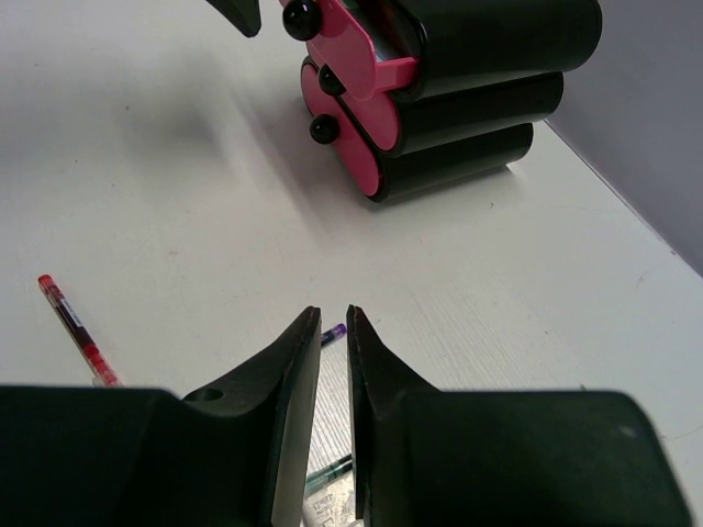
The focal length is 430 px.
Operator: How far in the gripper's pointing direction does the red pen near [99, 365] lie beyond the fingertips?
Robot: ~2.4 in
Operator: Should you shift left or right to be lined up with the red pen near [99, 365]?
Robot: left
